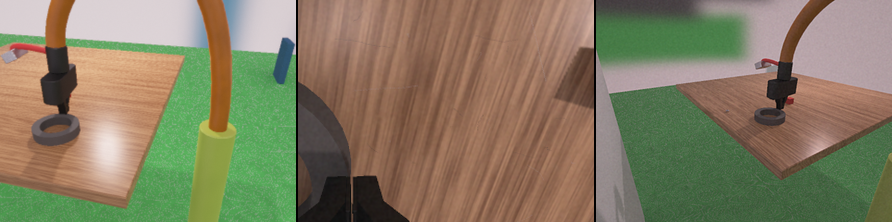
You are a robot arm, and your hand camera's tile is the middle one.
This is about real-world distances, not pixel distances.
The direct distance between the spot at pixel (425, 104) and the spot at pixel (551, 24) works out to 0.069m.
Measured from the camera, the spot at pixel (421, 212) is 0.202m away.
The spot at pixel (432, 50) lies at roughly 0.170m from the camera.
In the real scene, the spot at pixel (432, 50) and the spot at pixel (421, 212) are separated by 0.096m, point to point.
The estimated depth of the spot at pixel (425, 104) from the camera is 0.179m.
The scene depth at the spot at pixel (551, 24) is 0.179m.
